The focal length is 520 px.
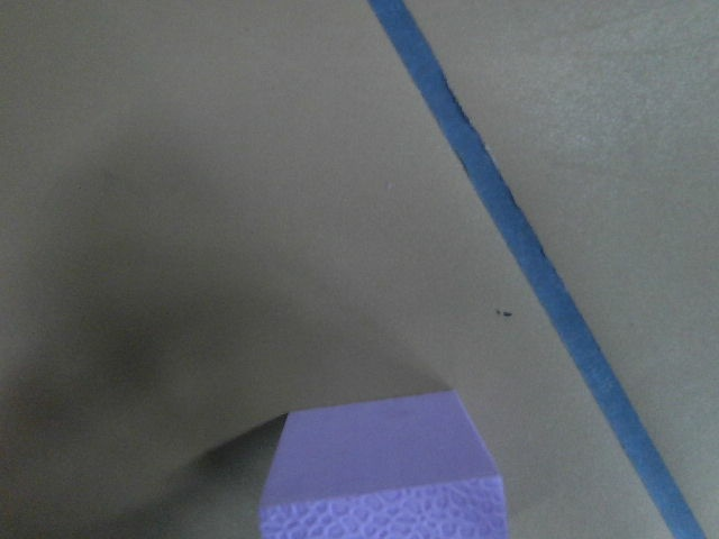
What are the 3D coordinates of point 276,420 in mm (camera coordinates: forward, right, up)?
(188, -30, -55)

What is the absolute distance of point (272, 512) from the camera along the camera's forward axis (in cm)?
12.7

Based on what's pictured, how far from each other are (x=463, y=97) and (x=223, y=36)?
82 millimetres

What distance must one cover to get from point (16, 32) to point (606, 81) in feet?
0.65

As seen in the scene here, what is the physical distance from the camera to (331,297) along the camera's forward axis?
18.1 centimetres

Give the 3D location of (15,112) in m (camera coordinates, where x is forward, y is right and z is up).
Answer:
(0.177, -0.119, 0.053)

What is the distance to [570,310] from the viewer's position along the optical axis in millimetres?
179

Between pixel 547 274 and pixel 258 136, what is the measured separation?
10.9 cm

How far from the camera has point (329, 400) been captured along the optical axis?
18.6cm

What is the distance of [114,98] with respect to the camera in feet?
0.58

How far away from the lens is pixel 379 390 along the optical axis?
185 mm

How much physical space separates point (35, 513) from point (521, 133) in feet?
0.74

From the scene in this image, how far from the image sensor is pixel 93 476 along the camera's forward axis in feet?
0.63

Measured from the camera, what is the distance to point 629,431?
0.18 meters

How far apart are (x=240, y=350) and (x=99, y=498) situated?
0.08m

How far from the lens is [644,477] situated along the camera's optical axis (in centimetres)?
18.6

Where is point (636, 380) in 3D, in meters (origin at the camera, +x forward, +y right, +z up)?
(0.182, 0.096, -0.039)

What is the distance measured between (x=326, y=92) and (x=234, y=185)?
44 mm
